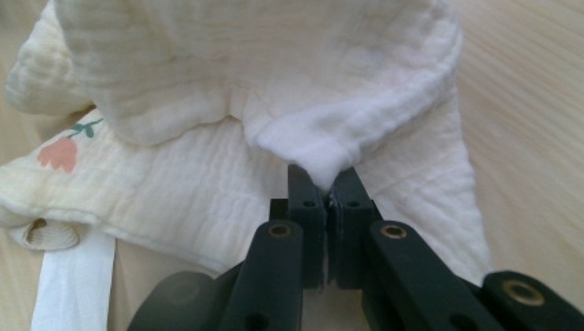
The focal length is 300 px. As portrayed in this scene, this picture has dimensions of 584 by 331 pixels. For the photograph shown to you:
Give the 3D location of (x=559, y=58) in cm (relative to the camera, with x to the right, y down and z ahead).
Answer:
(12.3, -4.9, 13.6)

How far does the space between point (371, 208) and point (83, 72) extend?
102 mm

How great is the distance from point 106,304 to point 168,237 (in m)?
0.028

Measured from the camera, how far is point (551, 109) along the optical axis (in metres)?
0.125

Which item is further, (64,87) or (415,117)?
(64,87)

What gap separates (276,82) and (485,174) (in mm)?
90

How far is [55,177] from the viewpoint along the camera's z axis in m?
0.110

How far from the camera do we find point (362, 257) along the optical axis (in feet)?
0.246

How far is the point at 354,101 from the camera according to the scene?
108 millimetres

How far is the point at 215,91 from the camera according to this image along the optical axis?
0.130m

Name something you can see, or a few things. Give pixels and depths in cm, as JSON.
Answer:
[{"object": "cloth", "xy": [276, 83], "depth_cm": 12.9}]

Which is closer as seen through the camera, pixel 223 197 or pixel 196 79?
pixel 223 197

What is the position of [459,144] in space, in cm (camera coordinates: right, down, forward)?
(5.7, -0.7, 10.1)

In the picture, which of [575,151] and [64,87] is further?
[64,87]

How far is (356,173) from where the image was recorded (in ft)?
0.304

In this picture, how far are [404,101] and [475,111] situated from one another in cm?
5.0

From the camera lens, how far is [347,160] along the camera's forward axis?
0.095m

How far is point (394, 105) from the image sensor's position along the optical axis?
100mm
